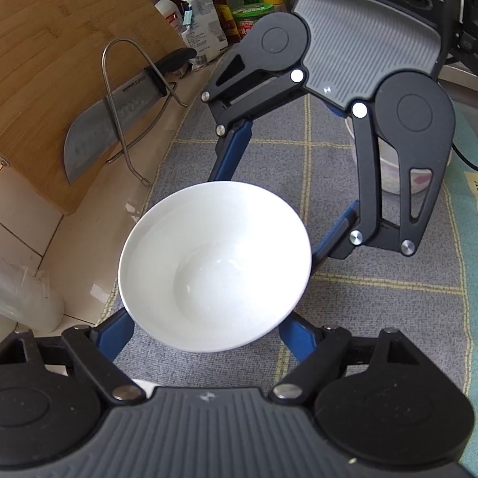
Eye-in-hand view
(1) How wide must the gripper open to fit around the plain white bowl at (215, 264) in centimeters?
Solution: The real width of the plain white bowl at (215, 264) is roughly 10.5 centimeters.
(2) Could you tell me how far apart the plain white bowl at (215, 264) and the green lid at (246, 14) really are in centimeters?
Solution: From the plain white bowl at (215, 264) to the green lid at (246, 14) it is 52.9 centimeters.
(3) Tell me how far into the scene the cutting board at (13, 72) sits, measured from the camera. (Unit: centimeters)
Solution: Relative to the camera, the cutting board at (13, 72) sits at a depth of 15.6 centimeters.
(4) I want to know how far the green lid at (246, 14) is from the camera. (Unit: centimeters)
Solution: The green lid at (246, 14) appears at a camera distance of 39.7 centimeters.
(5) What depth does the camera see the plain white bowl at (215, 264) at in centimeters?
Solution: The scene depth at the plain white bowl at (215, 264) is 17.7 centimeters.
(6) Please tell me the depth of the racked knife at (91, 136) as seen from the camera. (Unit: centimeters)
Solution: The racked knife at (91, 136) appears at a camera distance of 22.5 centimeters.
